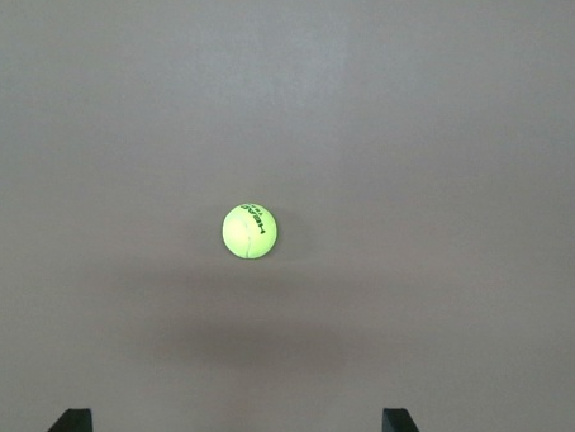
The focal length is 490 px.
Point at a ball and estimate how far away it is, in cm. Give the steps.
Position in the image: (250, 226)
Edge pixels: (222, 231), (276, 231)
Size in pixels = 276 − 222 = 54 px
True size ≈ 6.5 cm
Depth = focal length × true size / size in pixels = 490 × 6.5 / 54 = 59.0 cm
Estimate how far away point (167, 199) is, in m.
0.63
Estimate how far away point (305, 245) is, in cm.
63.3
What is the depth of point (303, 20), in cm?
58.5
